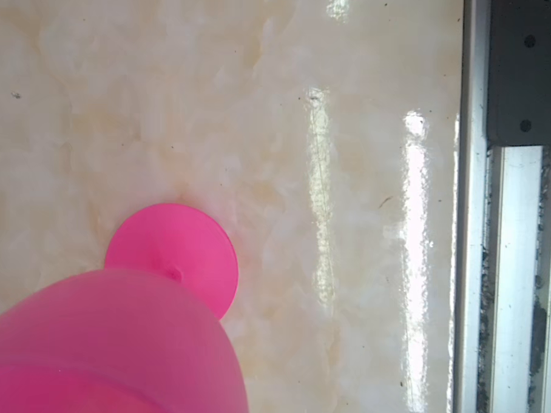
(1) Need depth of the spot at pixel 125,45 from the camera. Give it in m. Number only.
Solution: 0.234
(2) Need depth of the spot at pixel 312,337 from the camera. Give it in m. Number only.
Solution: 0.249
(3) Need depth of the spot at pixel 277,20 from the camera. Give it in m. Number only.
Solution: 0.232
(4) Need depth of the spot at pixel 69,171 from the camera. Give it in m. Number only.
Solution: 0.241
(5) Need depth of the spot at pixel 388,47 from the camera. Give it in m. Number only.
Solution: 0.234
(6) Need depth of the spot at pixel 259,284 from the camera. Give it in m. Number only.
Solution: 0.246
